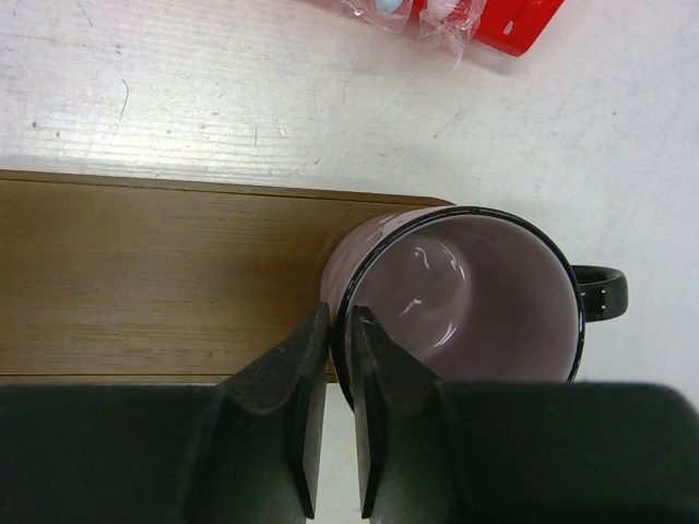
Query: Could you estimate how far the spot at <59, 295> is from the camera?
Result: 20.0 cm
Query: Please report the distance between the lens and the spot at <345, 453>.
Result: 26.1 cm
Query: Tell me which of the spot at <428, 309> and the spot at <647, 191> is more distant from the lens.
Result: the spot at <647, 191>
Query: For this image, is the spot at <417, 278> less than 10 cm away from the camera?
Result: no
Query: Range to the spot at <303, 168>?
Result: 23.8 cm
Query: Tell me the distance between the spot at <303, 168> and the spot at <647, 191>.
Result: 22.2 cm
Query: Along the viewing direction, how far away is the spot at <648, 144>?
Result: 27.2 cm
